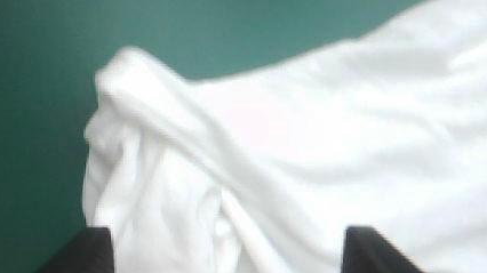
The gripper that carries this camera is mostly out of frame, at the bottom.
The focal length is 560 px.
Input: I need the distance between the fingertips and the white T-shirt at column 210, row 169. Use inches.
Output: 6.0
